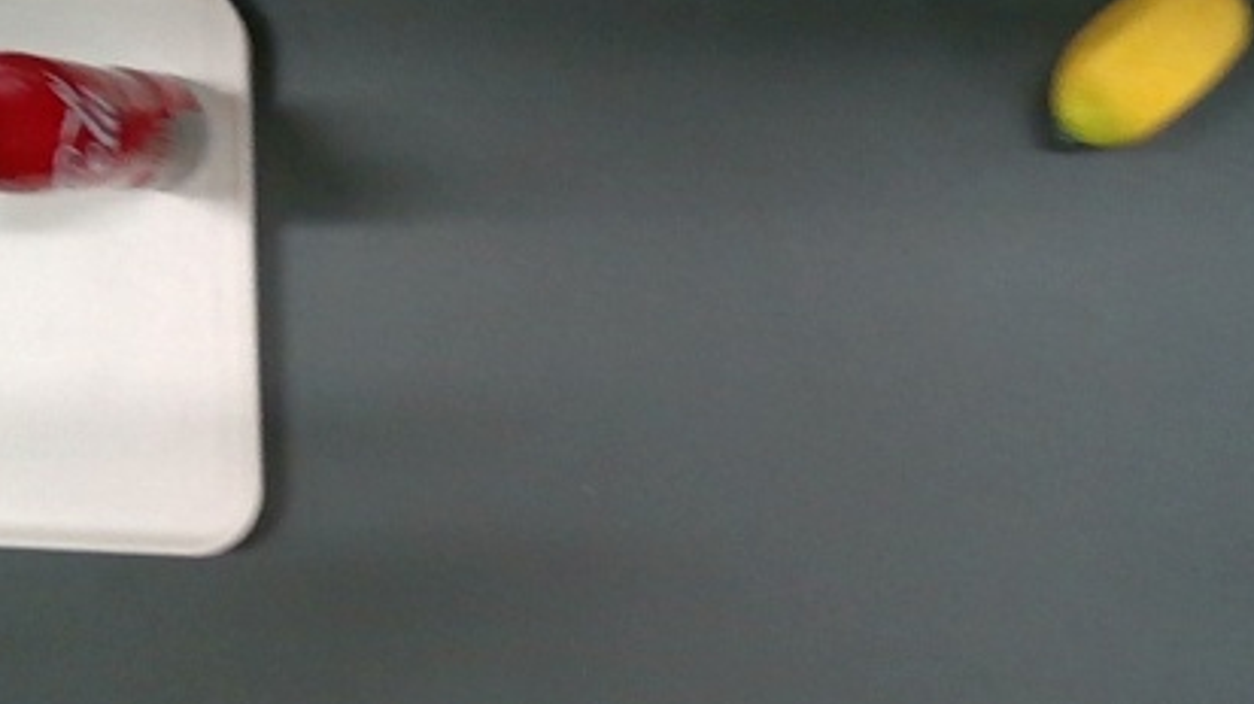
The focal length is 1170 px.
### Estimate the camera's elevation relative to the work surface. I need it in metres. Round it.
0.53

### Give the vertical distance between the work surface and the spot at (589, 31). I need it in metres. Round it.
0.00

